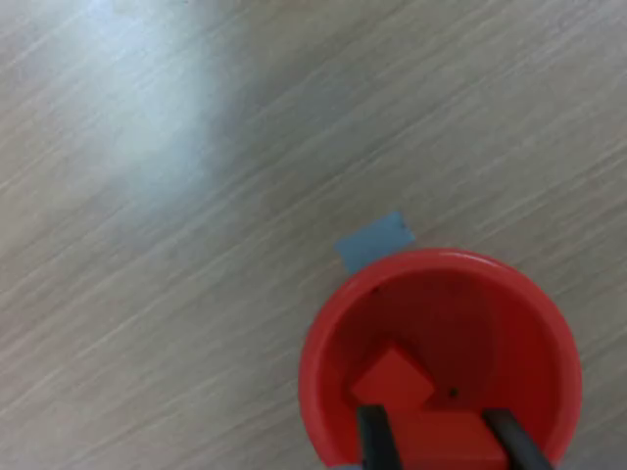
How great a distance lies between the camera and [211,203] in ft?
0.908

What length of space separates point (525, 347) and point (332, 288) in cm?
8.7

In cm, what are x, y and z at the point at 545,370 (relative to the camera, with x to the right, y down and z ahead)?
(8.4, 4.9, 21.9)

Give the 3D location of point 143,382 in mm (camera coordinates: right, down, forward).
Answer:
(-80, 69, 285)

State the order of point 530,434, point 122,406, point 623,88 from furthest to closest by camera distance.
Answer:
point 122,406 > point 623,88 > point 530,434

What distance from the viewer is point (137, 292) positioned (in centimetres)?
28.2

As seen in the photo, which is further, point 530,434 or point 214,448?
point 214,448

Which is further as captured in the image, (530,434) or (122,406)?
(122,406)

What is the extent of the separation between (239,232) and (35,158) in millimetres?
99

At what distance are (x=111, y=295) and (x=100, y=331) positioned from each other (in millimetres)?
18

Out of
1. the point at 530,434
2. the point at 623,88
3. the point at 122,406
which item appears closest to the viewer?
the point at 530,434

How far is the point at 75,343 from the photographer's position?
0.934ft

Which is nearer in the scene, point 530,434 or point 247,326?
point 530,434

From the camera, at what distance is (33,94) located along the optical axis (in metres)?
0.275

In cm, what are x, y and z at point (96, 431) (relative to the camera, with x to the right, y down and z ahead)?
(-10.3, 9.3, 28.8)

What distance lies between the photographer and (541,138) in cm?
26.9

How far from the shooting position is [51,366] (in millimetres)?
286

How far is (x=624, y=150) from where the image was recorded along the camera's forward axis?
268 mm

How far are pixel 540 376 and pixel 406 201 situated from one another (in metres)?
0.094

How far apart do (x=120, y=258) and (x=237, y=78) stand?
10.0cm

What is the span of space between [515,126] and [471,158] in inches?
0.92

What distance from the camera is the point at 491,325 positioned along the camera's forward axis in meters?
0.268

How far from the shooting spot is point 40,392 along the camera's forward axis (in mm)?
287
